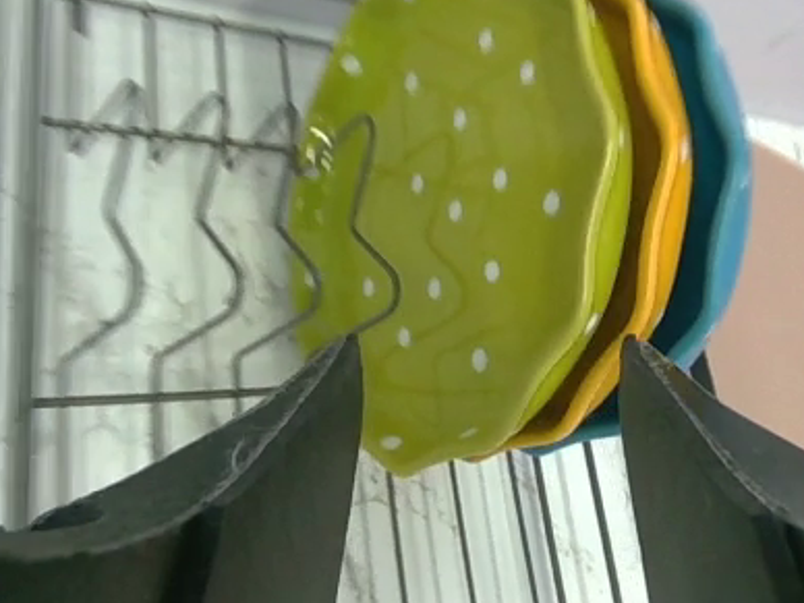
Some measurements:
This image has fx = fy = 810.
> Which direction, right or left, gets the lime-green white-dotted scalloped plate located at [473, 54] over to the blue scalloped plate located at [722, 154]? Return JSON.
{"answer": "right"}
> If the lime-green white-dotted scalloped plate located at [473, 54] is your reference, is the blue scalloped plate located at [722, 154] up or down in this image? Return JSON.
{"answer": "down"}
